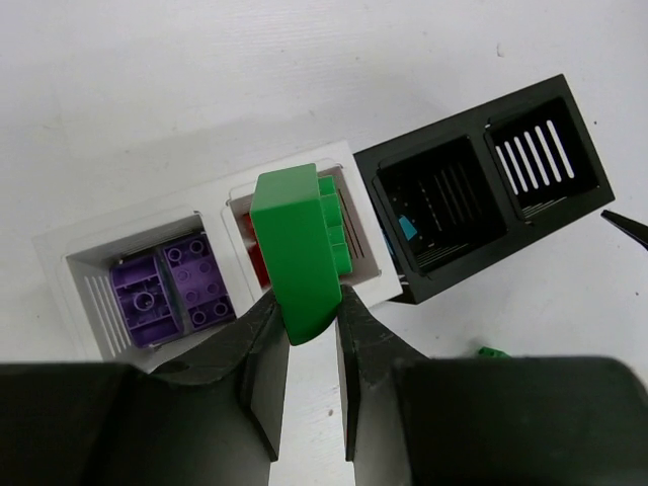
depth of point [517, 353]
About 424mm from the camera.

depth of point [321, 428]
About 367mm from the camera.

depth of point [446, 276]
About 264mm from the camera.

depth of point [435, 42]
About 426mm from the camera.

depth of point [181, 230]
About 265mm from the camera.

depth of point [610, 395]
About 32mm from the camera.

